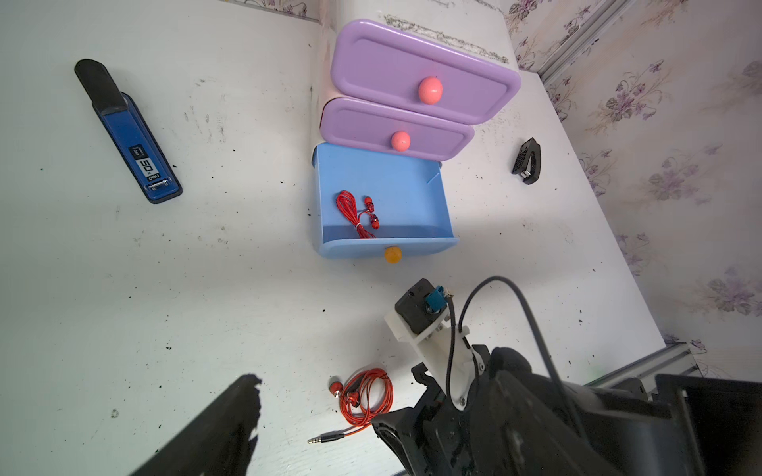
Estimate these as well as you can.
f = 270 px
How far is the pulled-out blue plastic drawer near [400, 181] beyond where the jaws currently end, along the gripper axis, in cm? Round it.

38

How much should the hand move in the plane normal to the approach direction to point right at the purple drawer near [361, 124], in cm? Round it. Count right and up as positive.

[-2, 5]

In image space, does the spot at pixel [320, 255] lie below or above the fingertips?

Above.

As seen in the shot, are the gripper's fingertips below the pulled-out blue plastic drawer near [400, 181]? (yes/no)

Yes.

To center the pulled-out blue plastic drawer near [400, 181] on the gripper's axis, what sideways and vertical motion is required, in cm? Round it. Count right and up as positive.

[4, -4]

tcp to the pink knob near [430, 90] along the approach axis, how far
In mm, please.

230

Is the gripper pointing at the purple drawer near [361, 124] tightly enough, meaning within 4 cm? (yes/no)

No.

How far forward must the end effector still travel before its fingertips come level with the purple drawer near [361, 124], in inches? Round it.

11

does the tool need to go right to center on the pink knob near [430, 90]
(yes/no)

Yes.

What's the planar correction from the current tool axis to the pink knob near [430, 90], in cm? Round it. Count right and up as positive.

[5, 9]

